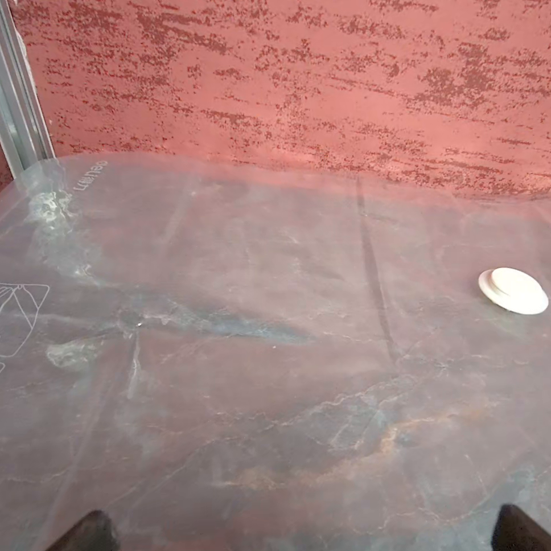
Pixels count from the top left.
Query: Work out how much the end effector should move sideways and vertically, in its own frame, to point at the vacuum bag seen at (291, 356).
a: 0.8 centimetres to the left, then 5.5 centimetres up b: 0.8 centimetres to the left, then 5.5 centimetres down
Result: b
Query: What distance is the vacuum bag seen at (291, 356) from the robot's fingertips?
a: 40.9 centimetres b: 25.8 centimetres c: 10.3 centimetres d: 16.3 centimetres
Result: d
